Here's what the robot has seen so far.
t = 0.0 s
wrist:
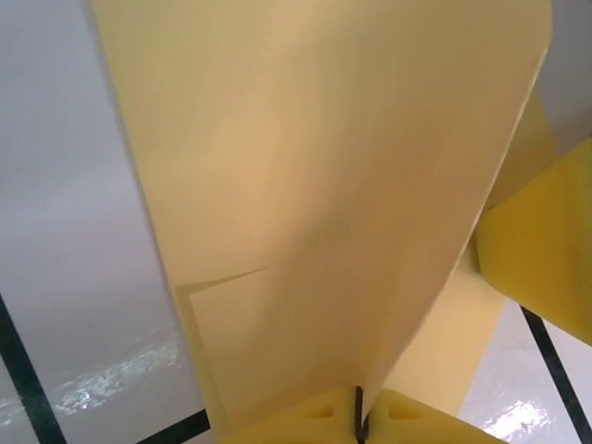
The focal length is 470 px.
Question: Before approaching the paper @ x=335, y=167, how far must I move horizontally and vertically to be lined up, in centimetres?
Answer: 0.6 centimetres to the left / 4.0 centimetres up

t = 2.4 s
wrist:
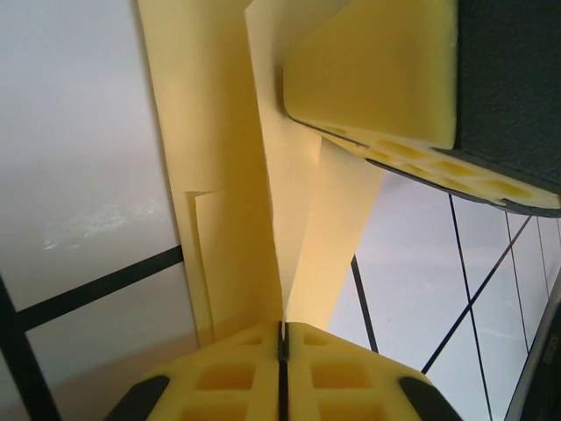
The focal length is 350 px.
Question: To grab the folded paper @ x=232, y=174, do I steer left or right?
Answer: left

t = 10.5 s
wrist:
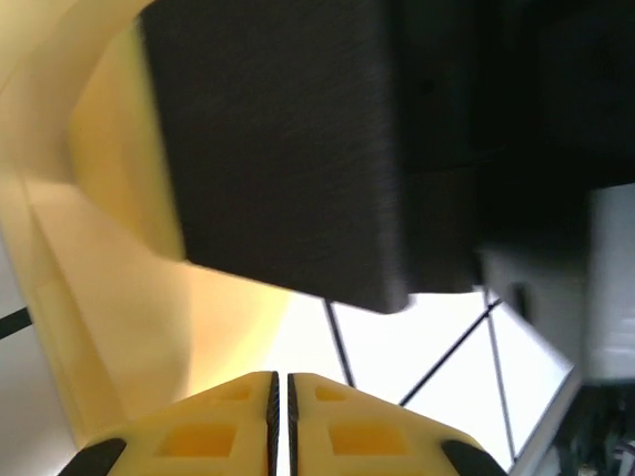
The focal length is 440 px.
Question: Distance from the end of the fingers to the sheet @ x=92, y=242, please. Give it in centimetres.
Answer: 5.4 centimetres

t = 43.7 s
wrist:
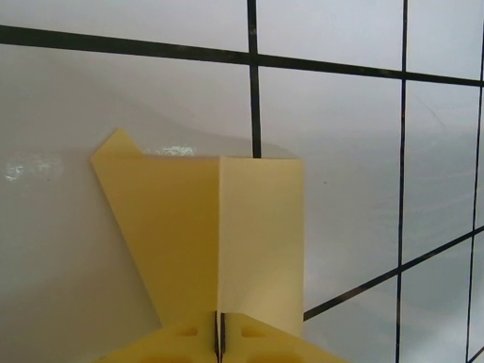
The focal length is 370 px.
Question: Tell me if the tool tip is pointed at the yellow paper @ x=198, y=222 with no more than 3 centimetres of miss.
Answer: yes

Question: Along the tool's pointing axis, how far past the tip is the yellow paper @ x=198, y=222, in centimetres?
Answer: 3.0 centimetres

